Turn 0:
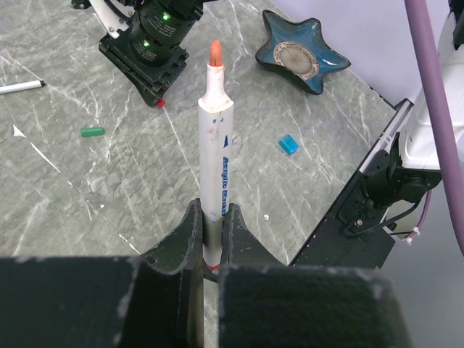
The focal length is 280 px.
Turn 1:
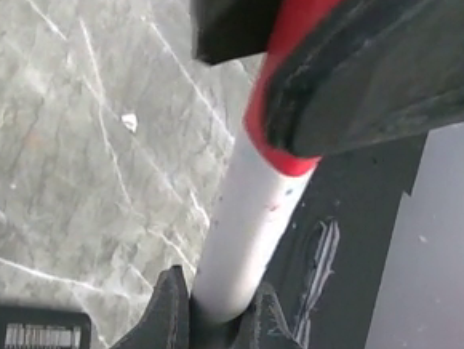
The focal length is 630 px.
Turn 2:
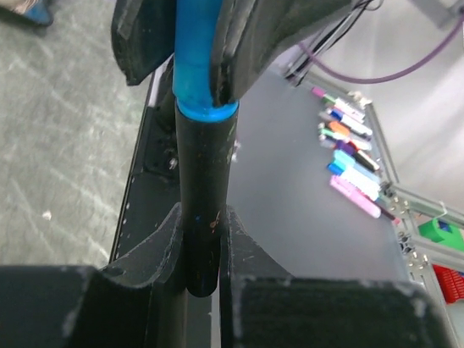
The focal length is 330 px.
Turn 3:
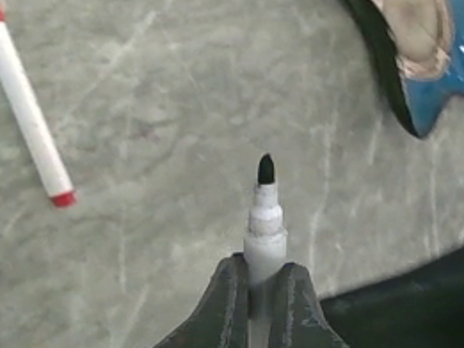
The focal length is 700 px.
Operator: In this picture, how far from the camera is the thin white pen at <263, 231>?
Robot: 0.140 metres
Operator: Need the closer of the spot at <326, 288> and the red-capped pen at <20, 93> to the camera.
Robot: the red-capped pen at <20, 93>
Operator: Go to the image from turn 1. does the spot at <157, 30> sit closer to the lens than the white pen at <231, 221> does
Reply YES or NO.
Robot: NO
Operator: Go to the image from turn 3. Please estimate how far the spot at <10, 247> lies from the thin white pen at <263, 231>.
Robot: 0.234 metres
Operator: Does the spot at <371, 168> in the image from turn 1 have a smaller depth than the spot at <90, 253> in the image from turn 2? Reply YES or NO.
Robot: NO
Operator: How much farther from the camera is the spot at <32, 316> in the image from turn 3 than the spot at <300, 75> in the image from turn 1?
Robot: 0.286 metres
